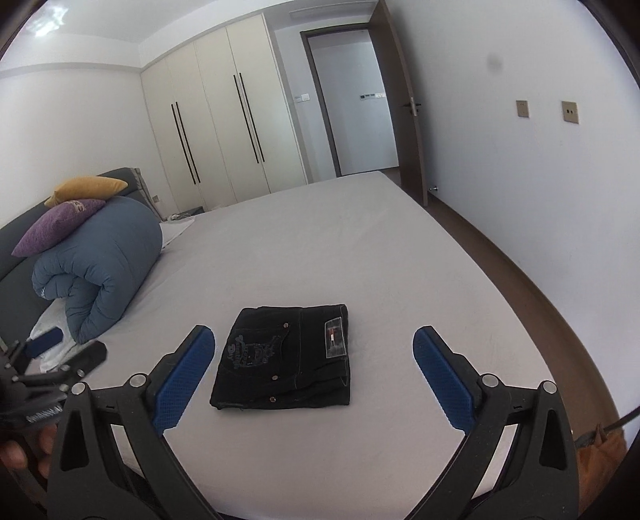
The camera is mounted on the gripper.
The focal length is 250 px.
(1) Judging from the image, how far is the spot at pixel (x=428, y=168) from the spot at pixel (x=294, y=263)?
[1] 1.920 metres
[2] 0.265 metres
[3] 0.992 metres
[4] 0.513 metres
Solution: 1
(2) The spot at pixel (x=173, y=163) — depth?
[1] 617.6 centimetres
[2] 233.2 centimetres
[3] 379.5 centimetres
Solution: 2
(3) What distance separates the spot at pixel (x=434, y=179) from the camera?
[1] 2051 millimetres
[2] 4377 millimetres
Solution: 1
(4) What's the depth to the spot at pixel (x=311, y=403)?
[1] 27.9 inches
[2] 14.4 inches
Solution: 2
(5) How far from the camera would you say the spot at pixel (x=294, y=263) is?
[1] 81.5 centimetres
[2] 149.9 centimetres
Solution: 1
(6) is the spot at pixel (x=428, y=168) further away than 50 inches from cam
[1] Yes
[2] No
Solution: 1
